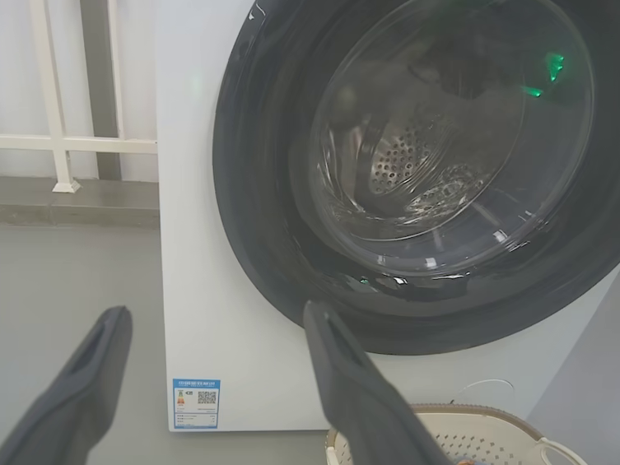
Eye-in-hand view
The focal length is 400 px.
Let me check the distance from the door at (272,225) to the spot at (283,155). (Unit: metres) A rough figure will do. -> ~0.07 m
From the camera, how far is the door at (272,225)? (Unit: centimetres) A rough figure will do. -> Looks like 43 cm.
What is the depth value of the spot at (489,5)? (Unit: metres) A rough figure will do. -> Close to 0.42 m.
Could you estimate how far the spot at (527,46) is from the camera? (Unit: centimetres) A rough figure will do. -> The depth is 45 cm.
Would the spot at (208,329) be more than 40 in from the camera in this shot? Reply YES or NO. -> NO
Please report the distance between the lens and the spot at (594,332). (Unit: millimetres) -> Its depth is about 1074 mm.
